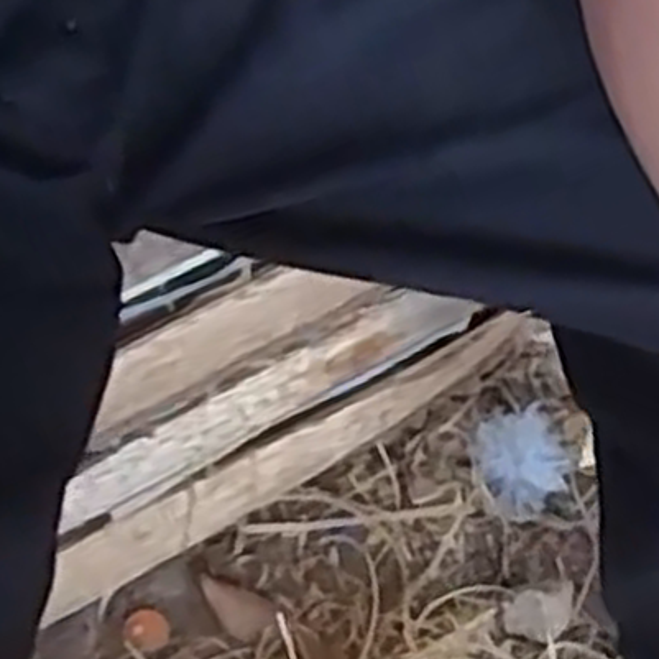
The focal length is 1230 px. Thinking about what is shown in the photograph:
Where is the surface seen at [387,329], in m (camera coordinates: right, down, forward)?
(0.032, 0.001, 0.683)

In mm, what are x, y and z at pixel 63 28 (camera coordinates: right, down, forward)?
(-86, -97, 438)

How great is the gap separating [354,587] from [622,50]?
526mm

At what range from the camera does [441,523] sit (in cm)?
81.0

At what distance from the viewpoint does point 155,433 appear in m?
0.64

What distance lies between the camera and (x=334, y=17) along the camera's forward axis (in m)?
0.42

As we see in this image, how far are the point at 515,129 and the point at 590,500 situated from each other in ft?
1.60

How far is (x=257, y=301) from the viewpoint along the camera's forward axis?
57.7cm

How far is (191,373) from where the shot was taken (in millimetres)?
601

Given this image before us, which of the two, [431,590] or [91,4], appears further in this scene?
[431,590]

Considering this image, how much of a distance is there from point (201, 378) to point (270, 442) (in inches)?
5.00

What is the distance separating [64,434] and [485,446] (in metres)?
0.40

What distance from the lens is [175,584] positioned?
80.9 cm

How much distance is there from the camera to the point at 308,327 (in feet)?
2.05

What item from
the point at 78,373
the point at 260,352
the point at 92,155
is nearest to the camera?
the point at 92,155

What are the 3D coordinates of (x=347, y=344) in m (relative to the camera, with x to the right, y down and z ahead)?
(0.010, 0.009, 0.668)

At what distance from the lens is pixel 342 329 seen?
0.65 m

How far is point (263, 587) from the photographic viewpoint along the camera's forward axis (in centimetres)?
80.7

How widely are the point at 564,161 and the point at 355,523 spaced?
19.01 inches

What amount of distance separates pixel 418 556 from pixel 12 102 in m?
0.47

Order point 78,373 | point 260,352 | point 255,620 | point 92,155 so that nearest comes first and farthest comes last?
point 92,155 → point 78,373 → point 260,352 → point 255,620

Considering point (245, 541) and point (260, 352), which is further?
point (245, 541)

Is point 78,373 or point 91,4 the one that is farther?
point 78,373
